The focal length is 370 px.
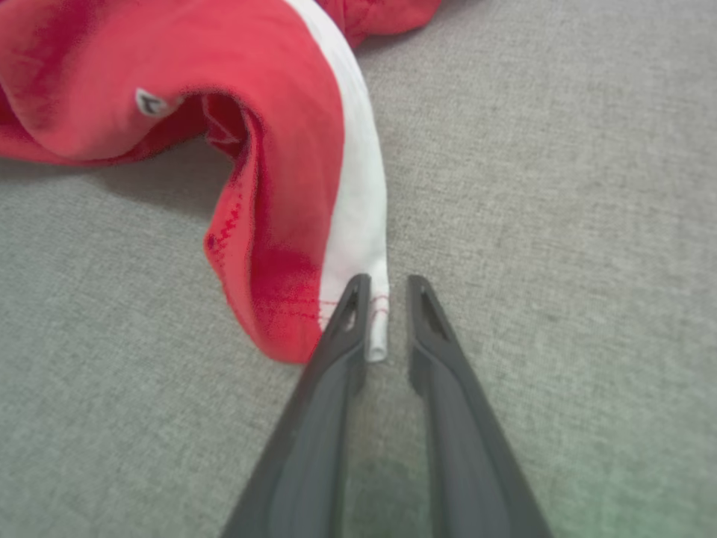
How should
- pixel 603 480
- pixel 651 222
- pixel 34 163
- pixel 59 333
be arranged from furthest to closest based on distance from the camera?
1. pixel 34 163
2. pixel 59 333
3. pixel 651 222
4. pixel 603 480

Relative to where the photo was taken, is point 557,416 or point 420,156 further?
point 420,156

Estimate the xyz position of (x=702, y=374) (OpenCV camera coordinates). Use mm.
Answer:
(77, 24, 74)

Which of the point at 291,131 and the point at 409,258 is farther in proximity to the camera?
the point at 409,258

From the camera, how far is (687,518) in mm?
63

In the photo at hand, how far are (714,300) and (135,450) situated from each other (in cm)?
14.7

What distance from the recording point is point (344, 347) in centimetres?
7.5

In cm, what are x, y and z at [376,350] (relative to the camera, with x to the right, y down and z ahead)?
(0.4, 2.0, 8.9)

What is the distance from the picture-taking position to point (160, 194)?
13.4 centimetres

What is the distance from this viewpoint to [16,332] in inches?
4.66

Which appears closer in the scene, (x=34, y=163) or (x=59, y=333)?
(x=59, y=333)

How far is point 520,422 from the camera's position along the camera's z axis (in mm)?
78

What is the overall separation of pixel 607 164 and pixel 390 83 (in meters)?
0.09

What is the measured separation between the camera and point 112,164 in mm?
148

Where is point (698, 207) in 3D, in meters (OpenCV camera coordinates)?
(0.096, -0.017, 0.093)

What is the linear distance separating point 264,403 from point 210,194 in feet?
0.25

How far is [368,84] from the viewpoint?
0.473 ft

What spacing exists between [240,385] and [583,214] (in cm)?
10.4

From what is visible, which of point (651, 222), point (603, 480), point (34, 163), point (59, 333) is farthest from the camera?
point (34, 163)

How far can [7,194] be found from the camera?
0.498 feet

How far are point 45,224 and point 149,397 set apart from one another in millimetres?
87

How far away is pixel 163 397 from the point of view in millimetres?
98

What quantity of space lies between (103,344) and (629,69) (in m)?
0.20
